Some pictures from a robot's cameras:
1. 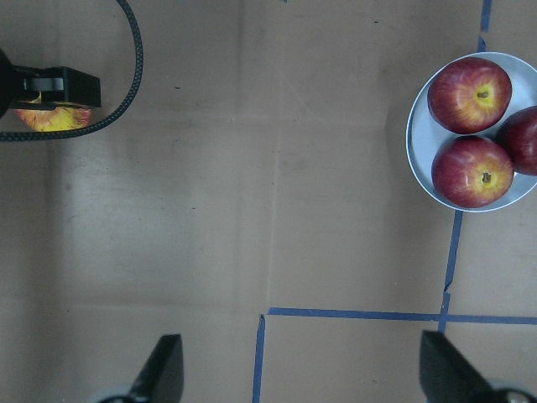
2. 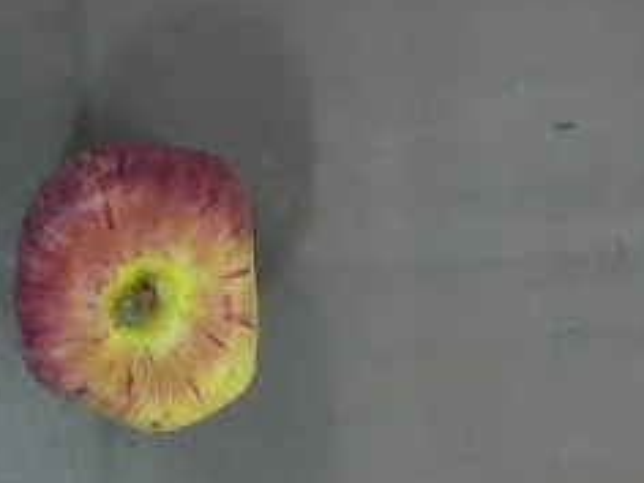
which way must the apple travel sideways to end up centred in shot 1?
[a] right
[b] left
b
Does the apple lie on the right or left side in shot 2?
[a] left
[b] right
a
